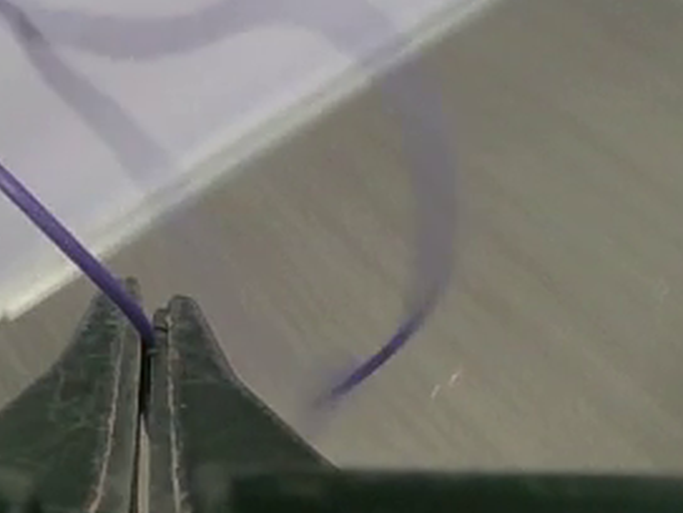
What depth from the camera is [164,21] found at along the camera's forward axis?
0.726 meters

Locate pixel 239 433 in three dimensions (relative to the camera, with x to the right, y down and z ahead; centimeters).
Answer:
(-0.9, 1.6, 9.1)

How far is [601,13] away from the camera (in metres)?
0.835

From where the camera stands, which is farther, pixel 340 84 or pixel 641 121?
pixel 340 84

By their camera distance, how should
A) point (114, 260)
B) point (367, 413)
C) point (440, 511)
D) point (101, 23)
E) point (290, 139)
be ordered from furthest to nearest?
point (290, 139) → point (114, 260) → point (101, 23) → point (367, 413) → point (440, 511)

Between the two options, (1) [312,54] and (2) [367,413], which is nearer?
(2) [367,413]

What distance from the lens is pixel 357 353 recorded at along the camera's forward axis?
67.1 centimetres

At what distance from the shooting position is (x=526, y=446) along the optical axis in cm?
62.3

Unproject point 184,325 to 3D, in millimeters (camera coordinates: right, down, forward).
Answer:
(-20, 9, 125)

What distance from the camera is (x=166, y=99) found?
0.778 meters

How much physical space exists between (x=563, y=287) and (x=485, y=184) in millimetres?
101

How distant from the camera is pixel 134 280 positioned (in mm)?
728

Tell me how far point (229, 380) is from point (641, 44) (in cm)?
76.8

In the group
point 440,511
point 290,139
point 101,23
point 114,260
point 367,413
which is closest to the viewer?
point 440,511

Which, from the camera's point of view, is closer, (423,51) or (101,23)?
(101,23)

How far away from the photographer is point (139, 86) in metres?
0.752

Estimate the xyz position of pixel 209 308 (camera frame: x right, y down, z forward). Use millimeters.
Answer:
(-95, 37, 705)

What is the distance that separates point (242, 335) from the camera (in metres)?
0.690

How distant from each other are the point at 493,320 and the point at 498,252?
5.5 cm

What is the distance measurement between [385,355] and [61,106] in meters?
0.299

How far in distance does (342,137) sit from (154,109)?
15.2 centimetres

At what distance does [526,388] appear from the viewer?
2.117 ft

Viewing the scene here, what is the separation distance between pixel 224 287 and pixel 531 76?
297 millimetres
